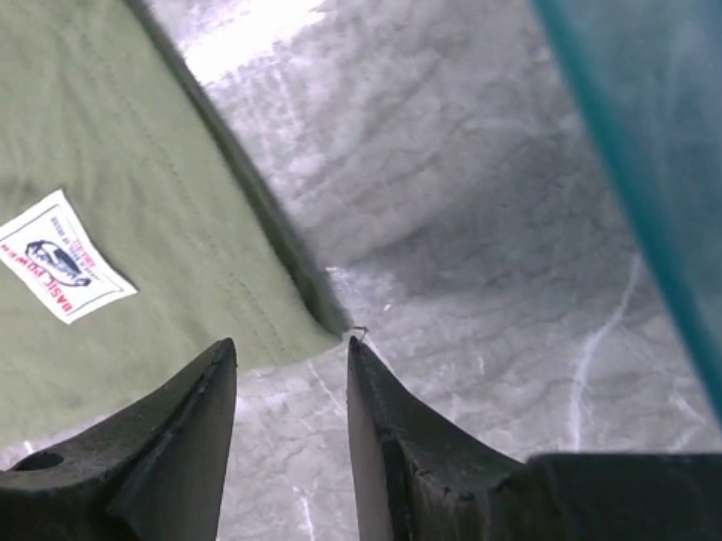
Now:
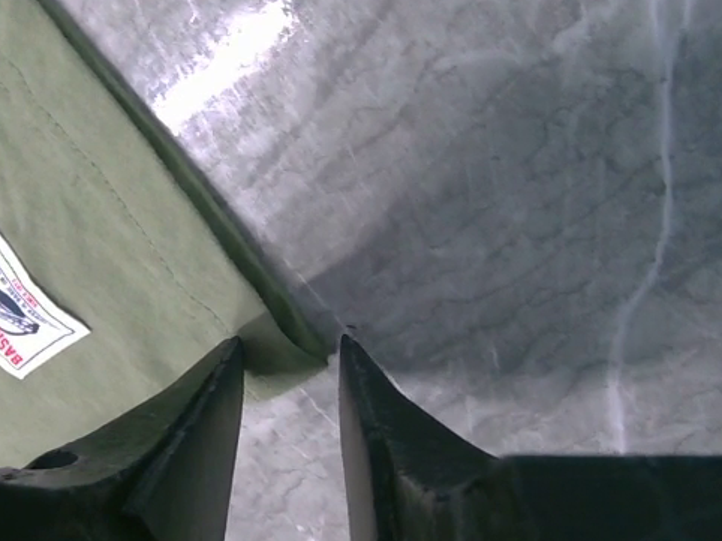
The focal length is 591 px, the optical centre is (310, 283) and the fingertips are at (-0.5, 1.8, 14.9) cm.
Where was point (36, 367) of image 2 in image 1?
[83, 315]
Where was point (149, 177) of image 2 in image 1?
[209, 166]
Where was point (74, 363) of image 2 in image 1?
[118, 315]
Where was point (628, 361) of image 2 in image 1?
[589, 382]
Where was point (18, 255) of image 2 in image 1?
[81, 220]
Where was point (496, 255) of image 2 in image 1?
[493, 283]
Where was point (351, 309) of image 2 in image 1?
[366, 310]
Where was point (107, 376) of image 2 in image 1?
[147, 330]
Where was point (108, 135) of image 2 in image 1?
[179, 126]
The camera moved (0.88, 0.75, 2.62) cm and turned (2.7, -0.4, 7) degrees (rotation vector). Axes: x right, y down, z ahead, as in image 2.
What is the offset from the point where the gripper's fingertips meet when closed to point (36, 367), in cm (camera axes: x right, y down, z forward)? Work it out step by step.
Match in image 1: (83, 315)
Lens distortion: small
Corrected for the turn = (83, 315) rotated by (-2.7, 0.4, -7) degrees = (94, 370)
Shift in x = 94 − 36 = 58 px
Pixels from centre = 94 − 310 = -216 px
Depth = (focal length × move right − pixels from centre × move ahead) / shift = (591 × 0.88 − (-216) × 2.62) / 58 = (520.08 − (-565.92)) / 58 = 1086 / 58 = 18.7 cm
Right of the camera = (x − centre x) × depth / focal length = (36 − 310) × 18.7 / 591 = -8.7 cm
Down from the camera = (y − centre y) × depth / focal length = (367 − 283) × 18.7 / 591 = 2.7 cm
Offset = (right, down, depth) − fingertips = (-8.7, 2.7, 18.7) − (-0.5, 1.8, 14.9) = (-8.2, 0.9, 3.8) cm
Between the fingers? no
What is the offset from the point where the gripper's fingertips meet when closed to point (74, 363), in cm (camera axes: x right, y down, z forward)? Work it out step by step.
Match in image 1: (118, 315)
Lens distortion: small
Corrected for the turn = (118, 315) rotated by (-2.7, 0.4, -7) degrees = (129, 366)
Shift in x = 129 − 74 = 55 px
Pixels from centre = 129 − 310 = -181 px
Depth = (focal length × move right − pixels from centre × move ahead) / shift = (591 × 0.88 − (-181) × 2.62) / 55 = (520.08 − (-474.22)) / 55 = 994.3 / 55 = 18.1 cm
Right of the camera = (x − centre x) × depth / focal length = (74 − 310) × 18.1 / 591 = -7.2 cm
Down from the camera = (y − centre y) × depth / focal length = (363 − 283) × 18.1 / 591 = 2.5 cm
Offset = (right, down, depth) − fingertips = (-7.2, 2.5, 18.1) − (-0.5, 1.8, 14.9) = (-6.7, 0.7, 3.2) cm
Between the fingers? no
